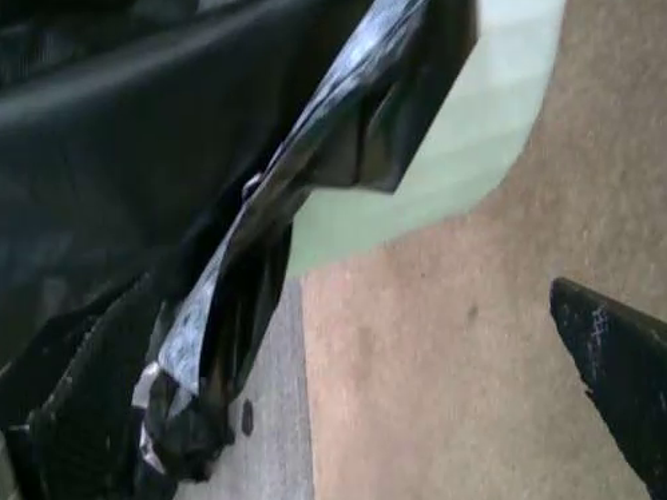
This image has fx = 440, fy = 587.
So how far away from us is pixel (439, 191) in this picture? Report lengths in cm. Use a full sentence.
From the viewpoint of this photo, pixel (439, 191) is 21.9 cm away.

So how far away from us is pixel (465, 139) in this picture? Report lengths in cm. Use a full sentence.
From the viewpoint of this photo, pixel (465, 139) is 20.5 cm away.

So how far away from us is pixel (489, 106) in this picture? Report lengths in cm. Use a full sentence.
From the viewpoint of this photo, pixel (489, 106) is 20.0 cm away.

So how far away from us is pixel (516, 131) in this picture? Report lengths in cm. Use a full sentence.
From the viewpoint of this photo, pixel (516, 131) is 21.2 cm away.

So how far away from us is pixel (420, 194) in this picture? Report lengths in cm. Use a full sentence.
From the viewpoint of this photo, pixel (420, 194) is 21.6 cm away.

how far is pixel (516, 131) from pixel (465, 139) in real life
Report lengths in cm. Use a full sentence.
The actual distance between pixel (465, 139) and pixel (516, 131) is close to 2.7 cm.

